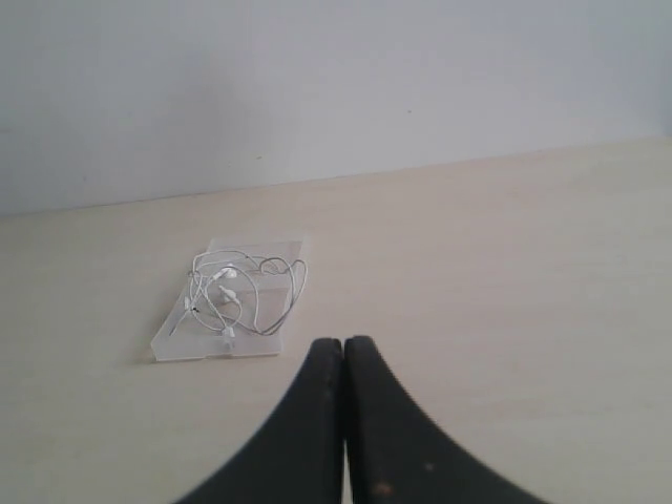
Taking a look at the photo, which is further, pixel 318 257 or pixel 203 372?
pixel 318 257

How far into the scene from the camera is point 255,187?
706mm

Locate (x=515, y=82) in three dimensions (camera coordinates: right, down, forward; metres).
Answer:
(0.218, -0.180, 0.630)

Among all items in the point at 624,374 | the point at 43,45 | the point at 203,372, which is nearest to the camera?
the point at 624,374

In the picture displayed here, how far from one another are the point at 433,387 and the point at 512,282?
0.142m

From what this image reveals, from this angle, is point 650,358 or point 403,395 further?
point 650,358

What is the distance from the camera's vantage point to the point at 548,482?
299mm

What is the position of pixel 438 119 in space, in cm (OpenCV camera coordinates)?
(13.2, -14.2, 65.7)

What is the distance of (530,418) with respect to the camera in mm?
337

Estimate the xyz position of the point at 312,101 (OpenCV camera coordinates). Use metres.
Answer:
(-0.027, -0.161, 0.642)

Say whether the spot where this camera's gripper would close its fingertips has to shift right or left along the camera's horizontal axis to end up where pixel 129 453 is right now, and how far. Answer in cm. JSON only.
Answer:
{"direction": "left", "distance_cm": 14.0}

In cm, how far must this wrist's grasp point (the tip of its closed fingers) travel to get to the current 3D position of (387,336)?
30.6

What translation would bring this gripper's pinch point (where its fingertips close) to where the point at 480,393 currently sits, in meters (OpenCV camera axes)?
(0.099, 0.078, 0.239)

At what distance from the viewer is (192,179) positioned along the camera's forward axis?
27.73 inches

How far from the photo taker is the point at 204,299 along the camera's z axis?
493 mm

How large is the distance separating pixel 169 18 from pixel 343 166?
272 mm

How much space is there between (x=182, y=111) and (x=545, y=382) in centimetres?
51.0

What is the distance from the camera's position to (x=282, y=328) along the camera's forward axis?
0.444 meters

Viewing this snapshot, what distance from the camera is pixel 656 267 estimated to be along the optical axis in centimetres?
45.5

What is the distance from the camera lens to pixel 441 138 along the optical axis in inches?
26.42

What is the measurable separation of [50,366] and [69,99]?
34.9 centimetres

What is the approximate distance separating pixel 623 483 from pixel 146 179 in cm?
62.2

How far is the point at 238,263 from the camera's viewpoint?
542mm

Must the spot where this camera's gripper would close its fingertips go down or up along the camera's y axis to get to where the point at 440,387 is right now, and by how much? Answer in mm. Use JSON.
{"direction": "down", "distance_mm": 77}

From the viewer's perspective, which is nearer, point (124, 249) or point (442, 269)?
point (442, 269)

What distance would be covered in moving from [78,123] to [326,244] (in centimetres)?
36.1

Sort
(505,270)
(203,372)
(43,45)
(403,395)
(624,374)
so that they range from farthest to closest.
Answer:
(43,45) > (505,270) > (203,372) > (624,374) > (403,395)
